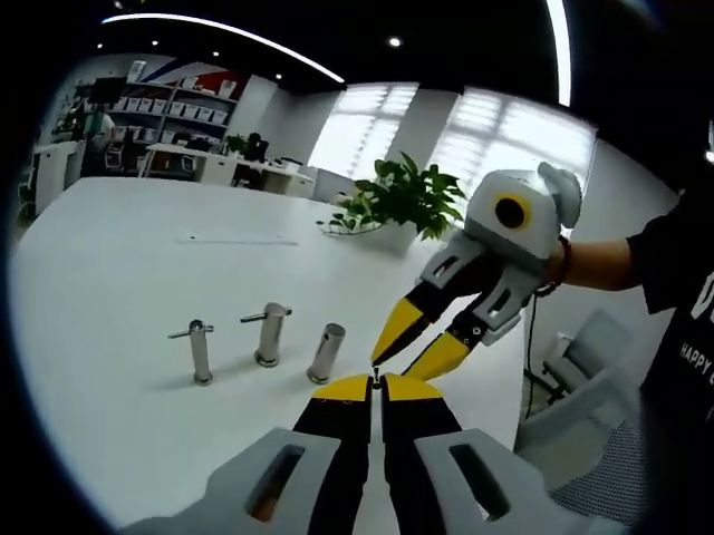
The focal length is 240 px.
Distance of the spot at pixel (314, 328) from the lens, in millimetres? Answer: 295 mm
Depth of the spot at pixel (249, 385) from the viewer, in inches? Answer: 6.9 in
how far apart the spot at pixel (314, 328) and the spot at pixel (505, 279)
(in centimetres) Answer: 23.4 cm
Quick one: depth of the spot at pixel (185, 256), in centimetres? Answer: 29.4 cm
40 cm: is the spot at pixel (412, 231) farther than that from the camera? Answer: Yes
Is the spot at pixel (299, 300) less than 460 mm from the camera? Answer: Yes
